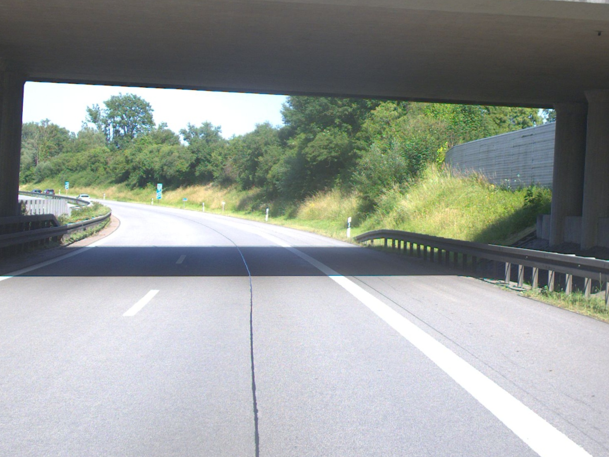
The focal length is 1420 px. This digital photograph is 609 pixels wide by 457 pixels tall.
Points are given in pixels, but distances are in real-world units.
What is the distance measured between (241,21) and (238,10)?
4.56 feet

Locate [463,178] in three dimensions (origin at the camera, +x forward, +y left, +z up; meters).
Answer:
(72.13, -8.10, 2.52)

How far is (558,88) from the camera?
125 ft

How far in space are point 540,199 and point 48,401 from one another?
38.4 m

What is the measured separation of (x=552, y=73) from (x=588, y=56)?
3435mm

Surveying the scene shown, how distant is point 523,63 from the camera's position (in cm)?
3306

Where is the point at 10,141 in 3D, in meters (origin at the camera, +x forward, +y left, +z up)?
(37.11, 7.71, 2.27)

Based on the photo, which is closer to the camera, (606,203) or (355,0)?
(355,0)

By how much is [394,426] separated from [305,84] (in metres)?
30.5

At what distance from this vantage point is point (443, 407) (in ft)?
35.9

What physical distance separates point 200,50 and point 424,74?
6.08m

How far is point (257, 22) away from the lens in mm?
28772

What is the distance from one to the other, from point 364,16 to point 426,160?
5269 cm

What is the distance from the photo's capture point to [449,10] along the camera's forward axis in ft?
85.2

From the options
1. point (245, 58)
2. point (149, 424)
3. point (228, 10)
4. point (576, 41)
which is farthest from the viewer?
point (245, 58)

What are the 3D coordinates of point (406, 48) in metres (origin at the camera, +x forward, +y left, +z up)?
(31.39, -2.25, 3.97)

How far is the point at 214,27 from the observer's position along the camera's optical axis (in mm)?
29536

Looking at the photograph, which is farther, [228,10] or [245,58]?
[245,58]

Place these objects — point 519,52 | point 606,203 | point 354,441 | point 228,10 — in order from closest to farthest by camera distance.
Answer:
1. point 354,441
2. point 228,10
3. point 519,52
4. point 606,203

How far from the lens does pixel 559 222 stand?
43.7 m

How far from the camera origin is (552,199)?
48.7 m

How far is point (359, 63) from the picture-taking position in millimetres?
34631
